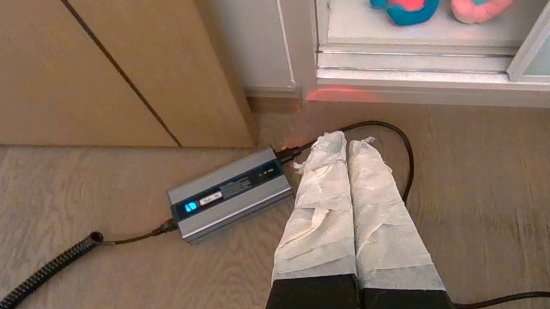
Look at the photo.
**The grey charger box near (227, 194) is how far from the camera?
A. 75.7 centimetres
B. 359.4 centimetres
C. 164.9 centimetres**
A.

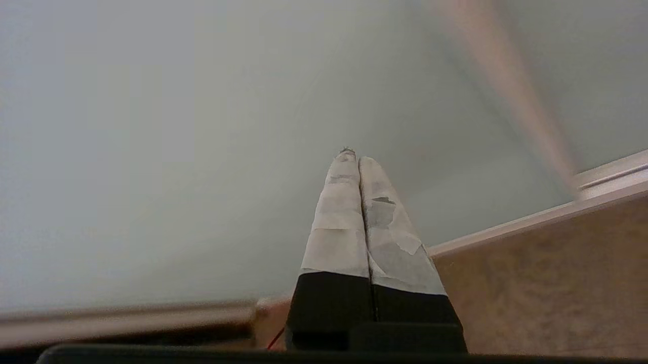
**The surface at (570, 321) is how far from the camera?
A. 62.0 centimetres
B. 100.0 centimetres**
A.

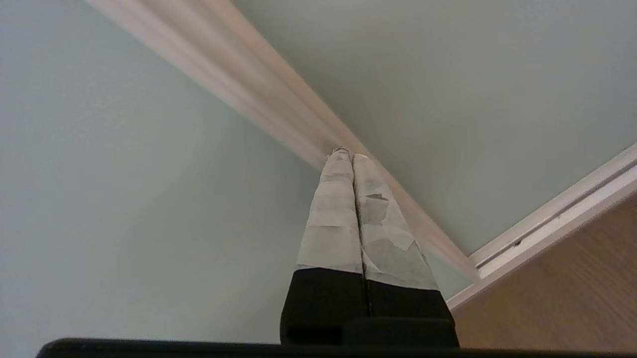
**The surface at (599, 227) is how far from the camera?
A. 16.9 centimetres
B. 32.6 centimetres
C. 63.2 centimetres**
C.

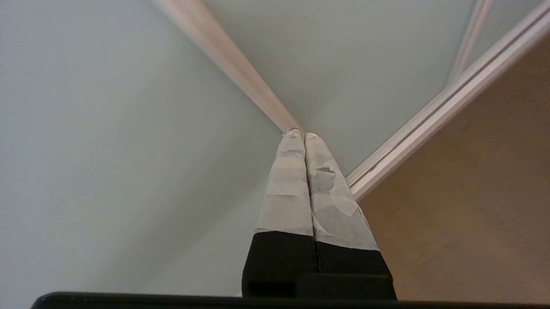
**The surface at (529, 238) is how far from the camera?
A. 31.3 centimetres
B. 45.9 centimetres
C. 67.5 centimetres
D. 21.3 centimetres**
C.

